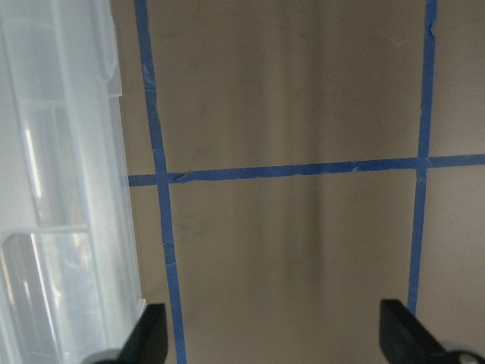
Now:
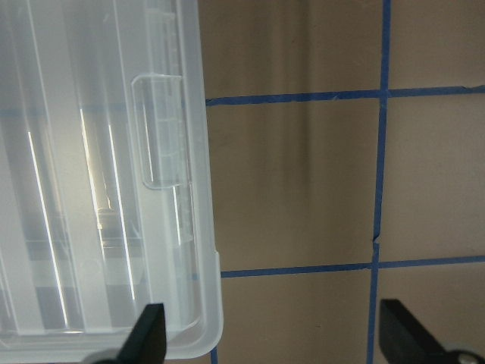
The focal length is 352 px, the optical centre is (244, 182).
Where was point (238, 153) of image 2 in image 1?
[222, 243]
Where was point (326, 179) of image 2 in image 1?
[343, 274]
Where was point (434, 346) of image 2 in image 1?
on the gripper
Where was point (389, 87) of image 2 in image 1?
[430, 154]
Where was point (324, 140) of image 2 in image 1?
[340, 225]
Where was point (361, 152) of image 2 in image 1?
[390, 239]
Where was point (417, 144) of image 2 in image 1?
[466, 227]
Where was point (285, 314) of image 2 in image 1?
out of view
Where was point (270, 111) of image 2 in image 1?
[266, 188]
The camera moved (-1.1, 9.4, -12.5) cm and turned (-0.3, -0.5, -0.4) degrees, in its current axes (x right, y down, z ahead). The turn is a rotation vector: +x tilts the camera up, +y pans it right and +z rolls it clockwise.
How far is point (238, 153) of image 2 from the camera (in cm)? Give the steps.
In image 1: (222, 243)
Lens distortion: small
Corrected for the turn = (222, 243) rotated by (0.3, 0.5, 0.4) degrees = (225, 241)
Disparity in y = 241 - 153 = 88 px
Pixels from centre = 241 - 182 = 59 px
Depth = (focal length * move down - pixels from centre * move ahead) / disparity = (352 * 9.4 - 59 * (-12.5)) / 88 = (3308.8 - (-737.5)) / 88 = 4046.3 / 88 = 46.0 cm
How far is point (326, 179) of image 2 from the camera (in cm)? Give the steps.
In image 1: (343, 274)
Lens distortion: small
Corrected for the turn = (343, 274) rotated by (0.3, 0.5, 0.4) degrees = (346, 273)
Disparity in y = 273 - 179 = 94 px
Pixels from centre = 273 - 182 = 91 px
Depth = (focal length * move down - pixels from centre * move ahead) / disparity = (352 * 9.4 - 91 * (-12.5)) / 94 = (3308.8 - (-1137.5)) / 94 = 4446.3 / 94 = 47.3 cm
